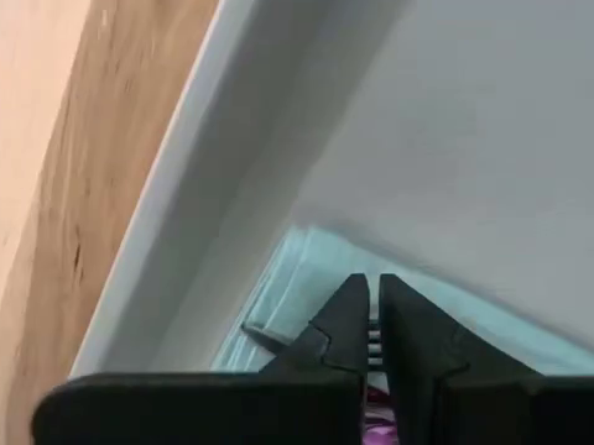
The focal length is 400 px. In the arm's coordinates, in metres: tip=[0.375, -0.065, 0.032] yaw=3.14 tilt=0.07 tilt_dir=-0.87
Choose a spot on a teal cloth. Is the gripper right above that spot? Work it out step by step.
Teal cloth: at (317, 258)
Spot straight below the gripper: (374, 261)
Error right in the picture ≈ -0.019 m
Error up in the picture ≈ 0.002 m
Picture right, in the arm's axes = (cos(yaw), sin(yaw)) = (cos(3.14), sin(3.14)) = (-1.000, 0.002)
Picture up, in the arm's axes = (-sin(yaw), cos(yaw)) = (-0.002, -1.000)
Move = error right × picture right + error up × picture up = -0.019 × (-1.000, 0.002) + 0.002 × (-0.002, -1.000) = (0.019, -0.002) m
Target = tip + move = (0.375, -0.065) + (0.019, -0.002) = (0.394, -0.067) m
Length of the move = √(0.019² + (-0.002)²) = 0.019 m
Lined up (within 0.02 m)? 0.019 < 0.02, so yes
